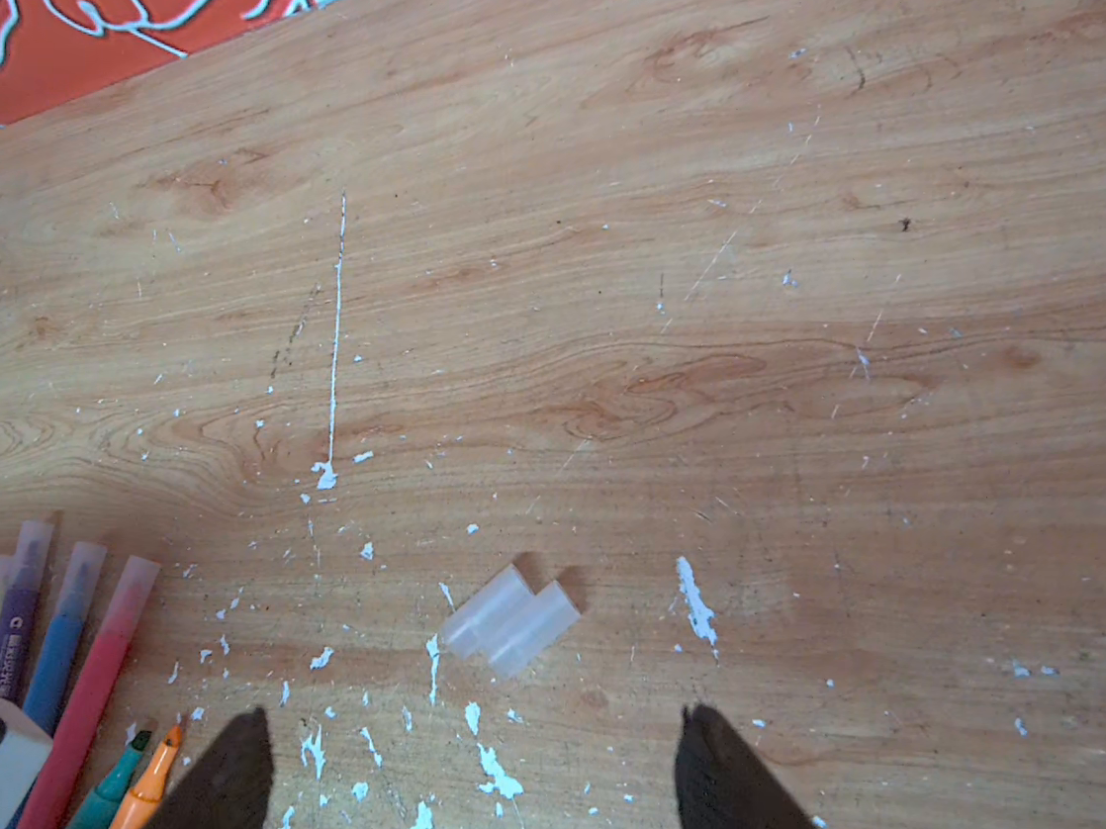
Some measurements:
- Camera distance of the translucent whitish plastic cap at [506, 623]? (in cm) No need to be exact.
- 25 centimeters
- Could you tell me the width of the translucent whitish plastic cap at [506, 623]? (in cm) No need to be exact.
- 4 centimeters
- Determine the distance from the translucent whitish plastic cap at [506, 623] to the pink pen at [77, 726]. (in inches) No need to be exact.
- 8 inches
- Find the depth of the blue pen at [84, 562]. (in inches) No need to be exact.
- 14 inches
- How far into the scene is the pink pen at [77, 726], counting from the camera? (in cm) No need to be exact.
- 30 centimeters
